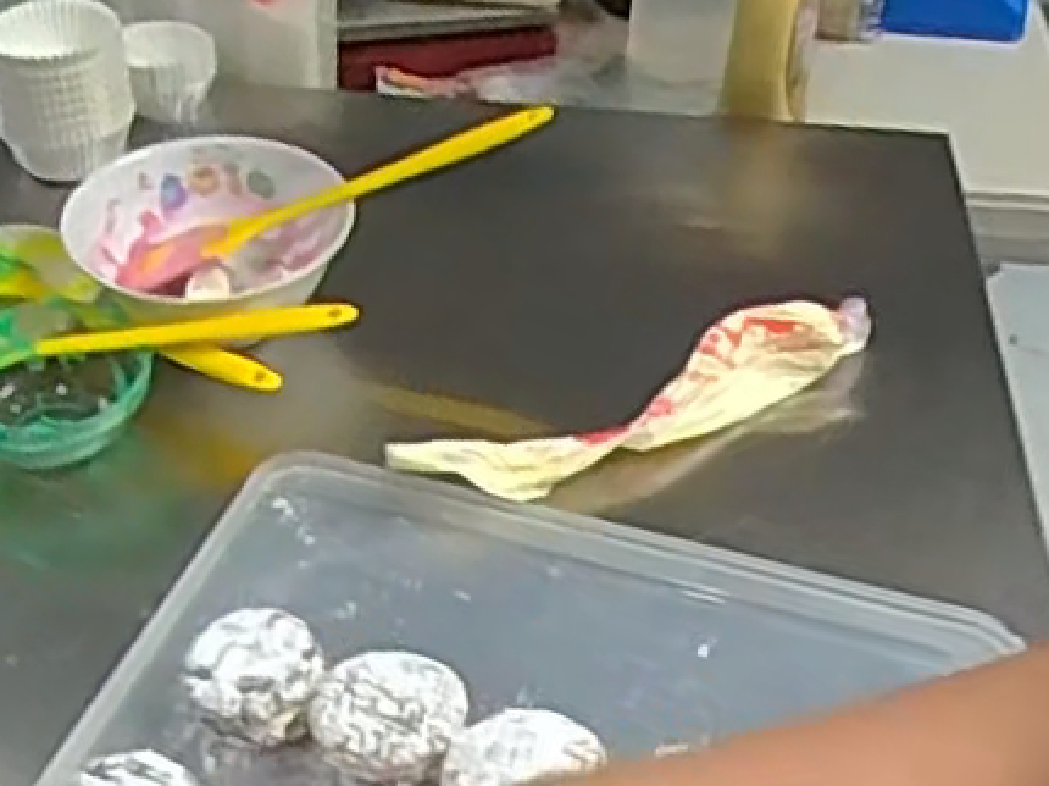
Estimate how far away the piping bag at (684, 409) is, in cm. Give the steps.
Edges: (409, 471), (860, 298)
Actual size ≈ 19.9 cm
Size in the image = √((860 − 409)² + (471 − 298)²) = 483 px
Focal length ≈ 1510 px
Depth = focal length × actual size / size in the image = 1510 × 19.9 / 483 = 62.2 cm
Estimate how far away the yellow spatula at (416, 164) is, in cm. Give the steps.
Edges: (121, 285), (547, 107)
Actual size ≈ 20.8 cm
Size in the image = √((547 − 121)² + (285 − 107)²) = 462 px
Depth = focal length × actual size / size in the image = 1510 × 20.8 / 462 = 68.0 cm
